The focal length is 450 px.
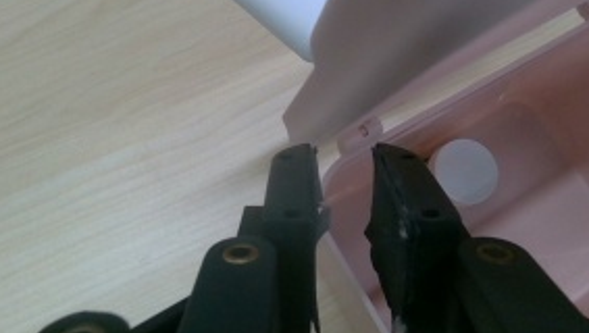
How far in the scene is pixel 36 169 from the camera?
1.011 feet

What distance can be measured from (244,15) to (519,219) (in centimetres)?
25.4

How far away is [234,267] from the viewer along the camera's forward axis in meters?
0.069

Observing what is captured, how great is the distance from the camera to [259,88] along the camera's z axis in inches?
13.17

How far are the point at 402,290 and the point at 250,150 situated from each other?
24.9 cm

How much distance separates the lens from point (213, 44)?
33.9cm

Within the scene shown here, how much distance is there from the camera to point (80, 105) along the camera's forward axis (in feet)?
1.052

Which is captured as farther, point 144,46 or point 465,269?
point 144,46

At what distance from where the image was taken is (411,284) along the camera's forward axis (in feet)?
0.263

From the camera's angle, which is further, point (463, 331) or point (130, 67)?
point (130, 67)

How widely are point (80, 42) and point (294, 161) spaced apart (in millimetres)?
289

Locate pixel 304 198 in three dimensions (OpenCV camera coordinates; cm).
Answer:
(0.2, 0.6, 8.6)

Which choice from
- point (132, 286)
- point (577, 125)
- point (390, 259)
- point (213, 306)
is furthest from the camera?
point (577, 125)

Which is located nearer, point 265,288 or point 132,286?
point 265,288

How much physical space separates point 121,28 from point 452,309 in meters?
0.328

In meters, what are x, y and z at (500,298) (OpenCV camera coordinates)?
(0.028, 0.018, 0.062)

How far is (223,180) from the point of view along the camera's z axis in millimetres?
317

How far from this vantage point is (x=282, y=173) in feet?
0.314

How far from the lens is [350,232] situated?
31.0cm

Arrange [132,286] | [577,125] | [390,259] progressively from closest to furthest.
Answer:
[390,259] < [132,286] < [577,125]

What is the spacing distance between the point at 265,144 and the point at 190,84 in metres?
0.071

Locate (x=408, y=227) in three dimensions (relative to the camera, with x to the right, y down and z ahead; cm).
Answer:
(2.0, 1.1, 7.8)
